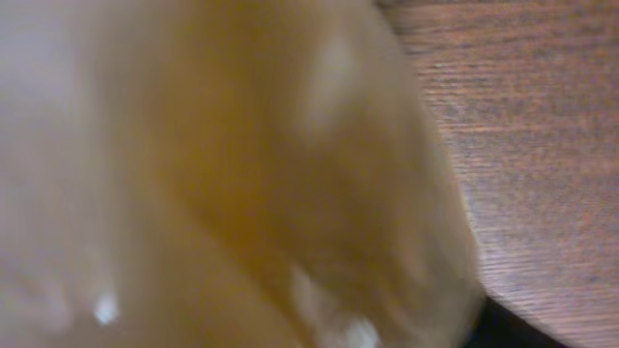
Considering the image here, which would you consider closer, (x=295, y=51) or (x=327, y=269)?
(x=295, y=51)

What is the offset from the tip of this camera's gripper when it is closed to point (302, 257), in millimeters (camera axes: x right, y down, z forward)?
(-1, -6, 11)

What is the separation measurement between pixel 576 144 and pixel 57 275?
0.177 metres

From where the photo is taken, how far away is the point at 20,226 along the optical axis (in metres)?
0.099

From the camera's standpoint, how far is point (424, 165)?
0.098m

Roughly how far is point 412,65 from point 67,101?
98 millimetres

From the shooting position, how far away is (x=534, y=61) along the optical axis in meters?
0.090

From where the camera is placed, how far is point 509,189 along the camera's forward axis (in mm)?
103

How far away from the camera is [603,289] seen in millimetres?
120

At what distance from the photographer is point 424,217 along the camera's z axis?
4.09 inches

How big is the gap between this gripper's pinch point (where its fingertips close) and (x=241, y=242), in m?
0.026

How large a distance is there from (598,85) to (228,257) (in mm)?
127

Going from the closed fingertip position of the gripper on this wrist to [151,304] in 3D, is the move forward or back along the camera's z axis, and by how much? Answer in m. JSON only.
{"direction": "back", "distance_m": 0.019}

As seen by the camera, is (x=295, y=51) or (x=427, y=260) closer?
(x=295, y=51)

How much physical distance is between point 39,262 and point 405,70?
0.132 meters

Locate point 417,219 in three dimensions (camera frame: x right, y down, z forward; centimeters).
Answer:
(3.6, 1.5, 10.3)

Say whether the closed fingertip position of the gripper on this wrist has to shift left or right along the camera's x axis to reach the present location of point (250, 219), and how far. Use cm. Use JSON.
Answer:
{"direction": "left", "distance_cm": 1.8}

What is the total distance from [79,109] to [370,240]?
0.316ft

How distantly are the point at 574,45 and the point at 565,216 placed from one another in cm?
5.6

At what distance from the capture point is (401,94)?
90 mm

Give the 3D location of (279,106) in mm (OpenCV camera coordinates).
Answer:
(-8, -19, 91)

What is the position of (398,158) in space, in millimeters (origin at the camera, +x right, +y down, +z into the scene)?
(28, -5, 97)

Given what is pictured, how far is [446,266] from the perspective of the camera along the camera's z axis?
10.9cm

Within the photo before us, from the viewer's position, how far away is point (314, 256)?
106 mm
